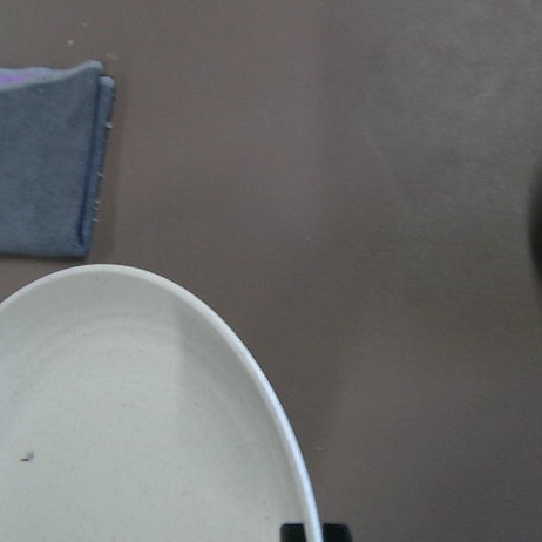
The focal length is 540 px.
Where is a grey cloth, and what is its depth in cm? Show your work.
Pixel: (17, 190)
Edge pixels: (11, 253), (28, 68)
Apparent size = √((28 - 11)² + (253 - 68)²) = 186 px
Physical size ≈ 12.7 cm
Distance = focal length · physical size / apparent size = 540 · 12.7 / 186 = 36.9 cm
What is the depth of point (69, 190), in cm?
33.1
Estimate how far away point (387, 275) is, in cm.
26.9
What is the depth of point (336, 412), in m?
0.263
